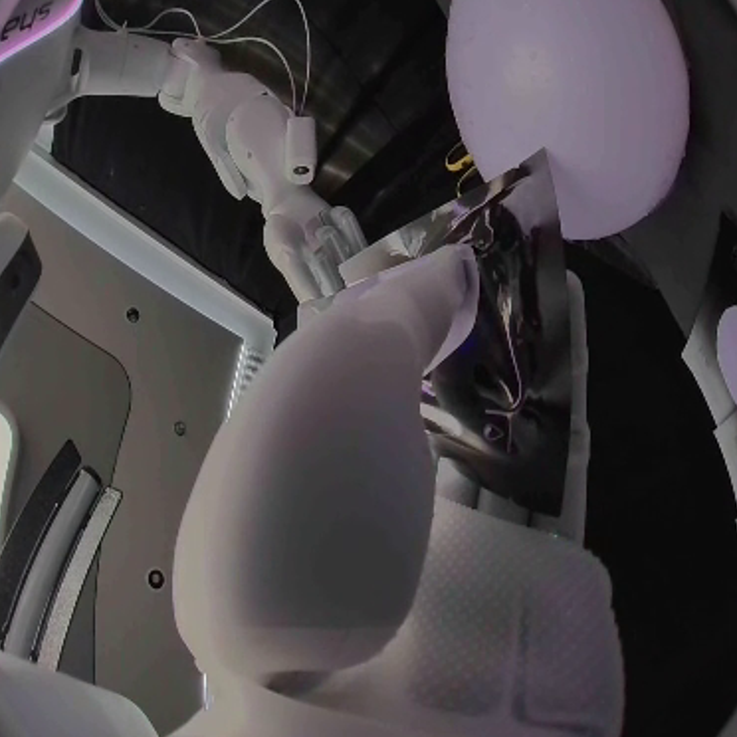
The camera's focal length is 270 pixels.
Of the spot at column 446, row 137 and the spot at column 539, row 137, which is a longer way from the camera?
the spot at column 446, row 137
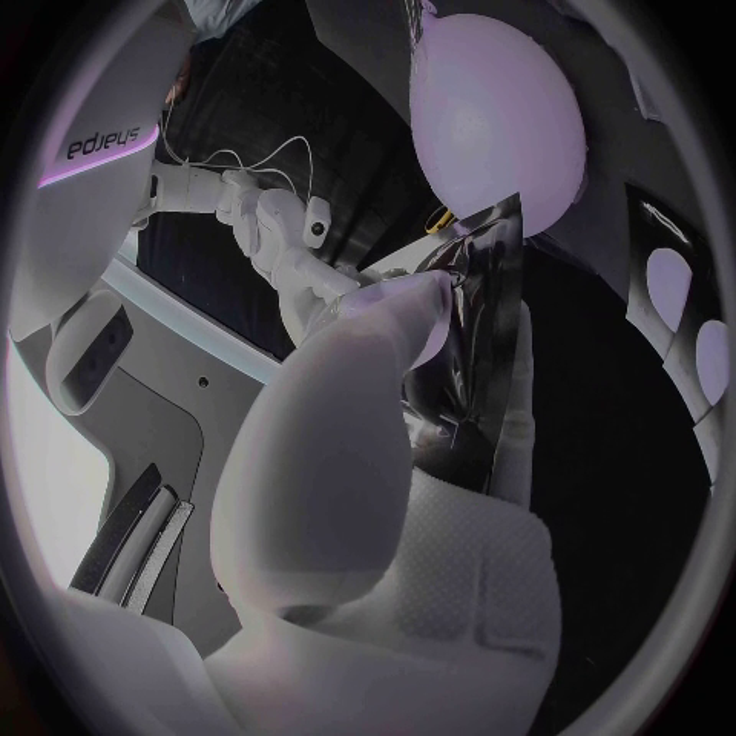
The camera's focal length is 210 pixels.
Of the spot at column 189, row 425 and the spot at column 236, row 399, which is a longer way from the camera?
the spot at column 236, row 399
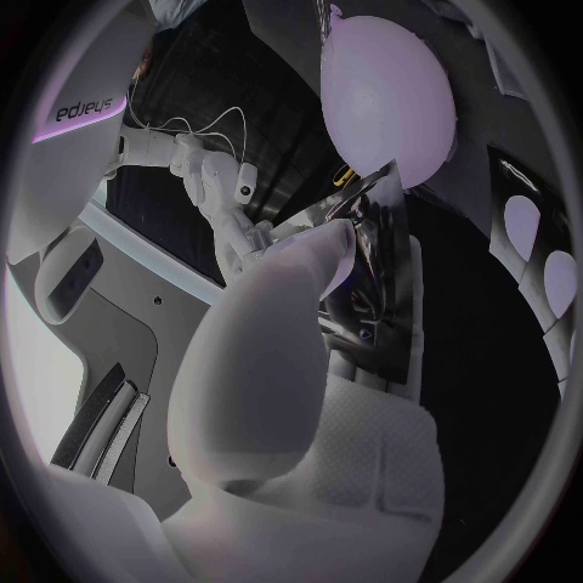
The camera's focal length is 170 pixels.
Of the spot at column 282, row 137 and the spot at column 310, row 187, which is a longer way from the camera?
the spot at column 310, row 187
